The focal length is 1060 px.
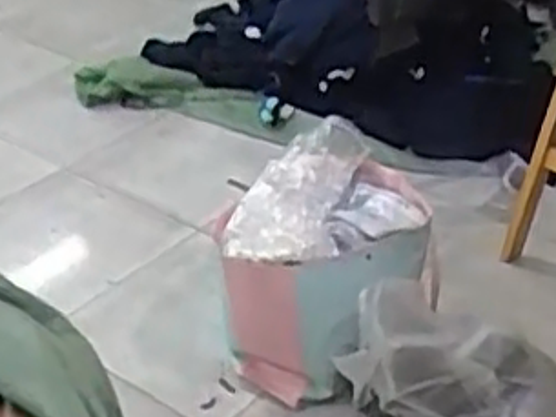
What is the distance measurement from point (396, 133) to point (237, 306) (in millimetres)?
791

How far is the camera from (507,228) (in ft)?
6.931

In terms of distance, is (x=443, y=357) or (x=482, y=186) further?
(x=482, y=186)

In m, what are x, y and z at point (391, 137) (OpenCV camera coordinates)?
(0.255, -0.160, 2.376)

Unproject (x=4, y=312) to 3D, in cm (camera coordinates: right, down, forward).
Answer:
(-38.3, 14.5, 148.5)

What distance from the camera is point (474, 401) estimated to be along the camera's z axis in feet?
5.066

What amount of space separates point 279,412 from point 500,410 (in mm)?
365

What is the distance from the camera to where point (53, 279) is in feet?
7.358

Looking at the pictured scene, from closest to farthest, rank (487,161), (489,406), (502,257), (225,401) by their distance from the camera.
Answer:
(489,406)
(225,401)
(502,257)
(487,161)

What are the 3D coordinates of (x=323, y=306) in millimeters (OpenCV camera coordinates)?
(70, 150, 1617)

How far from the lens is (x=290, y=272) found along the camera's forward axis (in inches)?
63.52

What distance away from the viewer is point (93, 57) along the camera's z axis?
8.600ft

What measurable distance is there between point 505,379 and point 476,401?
0.054 metres

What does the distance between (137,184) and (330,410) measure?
0.807 m

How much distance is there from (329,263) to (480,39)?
1038 mm

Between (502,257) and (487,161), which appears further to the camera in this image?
(487,161)

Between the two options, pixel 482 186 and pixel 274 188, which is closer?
pixel 274 188

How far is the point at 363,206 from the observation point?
5.763 feet

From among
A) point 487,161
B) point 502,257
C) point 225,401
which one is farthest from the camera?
point 487,161

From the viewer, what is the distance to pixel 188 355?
1.854 m

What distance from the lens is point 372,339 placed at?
1574mm

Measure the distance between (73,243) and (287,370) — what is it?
2.340 feet

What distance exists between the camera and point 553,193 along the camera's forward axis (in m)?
2.240
